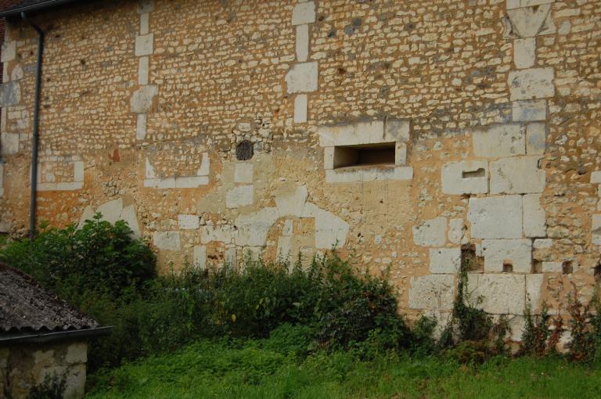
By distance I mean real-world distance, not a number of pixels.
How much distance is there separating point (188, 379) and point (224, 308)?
1.53 metres

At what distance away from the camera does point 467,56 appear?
809 centimetres

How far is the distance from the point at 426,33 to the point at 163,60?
3814 millimetres

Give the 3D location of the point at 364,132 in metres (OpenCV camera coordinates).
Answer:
(0.75, -0.79, 8.61)

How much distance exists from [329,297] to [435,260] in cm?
125

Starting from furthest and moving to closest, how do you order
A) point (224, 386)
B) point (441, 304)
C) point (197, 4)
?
point (197, 4) > point (441, 304) > point (224, 386)

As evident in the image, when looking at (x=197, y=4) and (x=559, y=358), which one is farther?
(x=197, y=4)

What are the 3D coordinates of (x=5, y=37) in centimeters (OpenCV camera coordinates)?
(-474, -259, 1174)

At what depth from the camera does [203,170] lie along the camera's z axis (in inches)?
384

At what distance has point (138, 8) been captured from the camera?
414 inches

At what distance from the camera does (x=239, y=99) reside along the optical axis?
954 cm

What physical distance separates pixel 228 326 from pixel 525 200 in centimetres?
356

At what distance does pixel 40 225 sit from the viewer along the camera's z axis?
10766 mm

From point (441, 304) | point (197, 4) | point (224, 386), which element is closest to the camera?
point (224, 386)

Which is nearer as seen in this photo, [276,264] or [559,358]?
[559,358]

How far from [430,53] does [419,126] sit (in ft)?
2.73

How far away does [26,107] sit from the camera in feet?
37.3

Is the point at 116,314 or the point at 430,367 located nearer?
the point at 430,367

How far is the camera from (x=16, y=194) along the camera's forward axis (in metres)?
11.3

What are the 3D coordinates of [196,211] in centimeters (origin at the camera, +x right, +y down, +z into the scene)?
(-138, 16, 976)

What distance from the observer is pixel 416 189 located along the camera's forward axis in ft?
27.1

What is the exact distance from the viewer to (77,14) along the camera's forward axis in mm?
11016

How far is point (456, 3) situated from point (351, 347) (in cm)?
398
